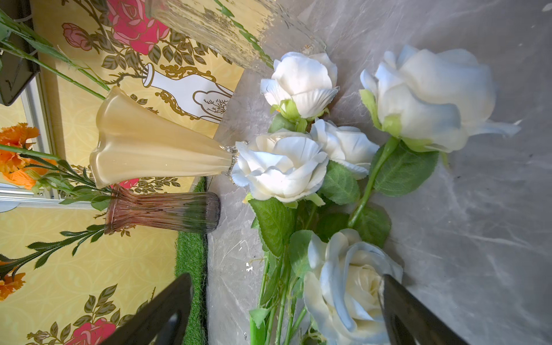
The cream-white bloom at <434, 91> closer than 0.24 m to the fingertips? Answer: yep
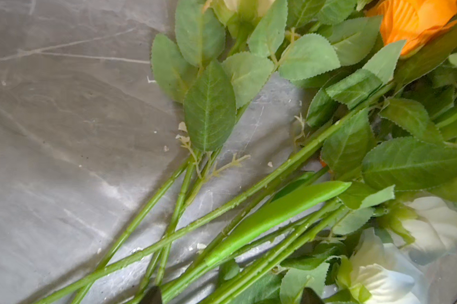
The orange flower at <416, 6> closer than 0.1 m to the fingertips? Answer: nope
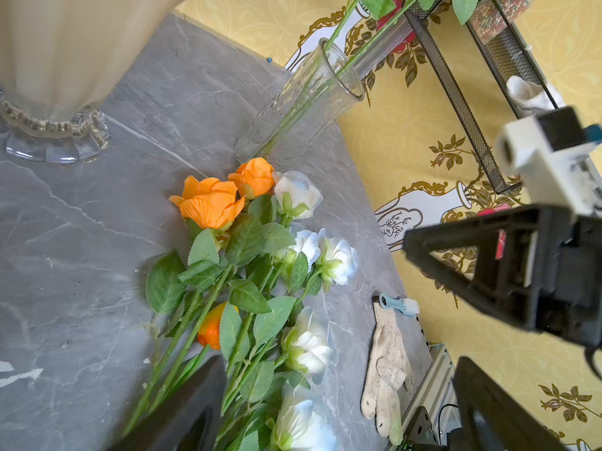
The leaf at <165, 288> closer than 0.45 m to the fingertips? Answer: yep
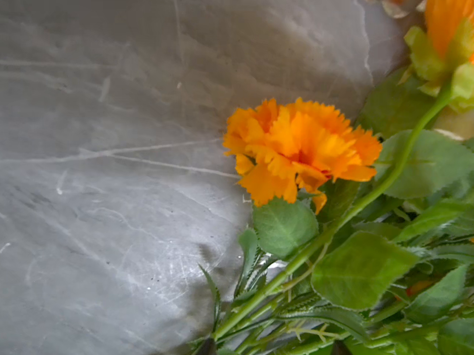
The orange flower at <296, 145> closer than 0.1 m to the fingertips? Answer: yep
